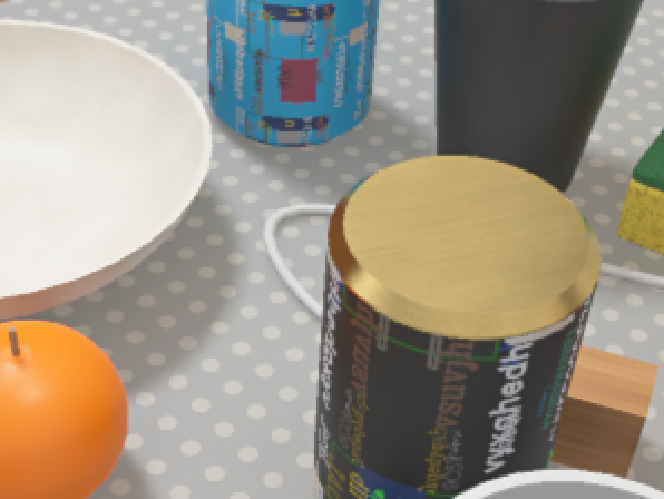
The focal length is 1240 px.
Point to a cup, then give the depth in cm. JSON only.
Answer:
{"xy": [526, 47], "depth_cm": 46.0}

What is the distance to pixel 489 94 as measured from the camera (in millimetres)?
482

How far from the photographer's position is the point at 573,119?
49.0 centimetres

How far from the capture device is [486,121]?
0.491 m

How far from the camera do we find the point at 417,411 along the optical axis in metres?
0.329

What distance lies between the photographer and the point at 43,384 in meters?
0.358

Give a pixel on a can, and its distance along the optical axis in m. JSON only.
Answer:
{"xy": [444, 339], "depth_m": 0.310}

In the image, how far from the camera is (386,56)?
0.604 meters

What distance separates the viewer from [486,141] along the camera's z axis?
1.634ft

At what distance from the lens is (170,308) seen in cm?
46.4
